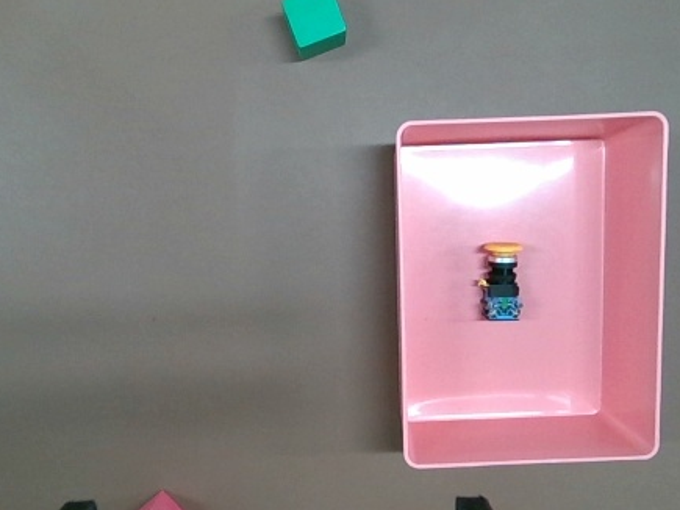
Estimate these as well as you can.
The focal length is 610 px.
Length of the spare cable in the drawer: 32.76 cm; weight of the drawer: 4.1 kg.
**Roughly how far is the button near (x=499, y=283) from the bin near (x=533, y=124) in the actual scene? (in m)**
0.162 metres

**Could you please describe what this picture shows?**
A pink plastic bin holding a push-button switch with a yellow-orange cap sits on a grey surface, with a green block near the top edge, part of a pinkish-red object at the bottom edge, and two dark gripper tips just in view.

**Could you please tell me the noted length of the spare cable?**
32.76 cm

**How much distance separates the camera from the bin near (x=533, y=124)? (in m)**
0.570 metres

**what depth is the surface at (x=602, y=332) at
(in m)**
0.659 metres

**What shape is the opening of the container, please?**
Rectangle with rounded corners

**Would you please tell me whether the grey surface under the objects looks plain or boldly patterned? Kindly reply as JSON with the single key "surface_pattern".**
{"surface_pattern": "plain"}

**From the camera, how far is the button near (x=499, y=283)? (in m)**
0.628 metres

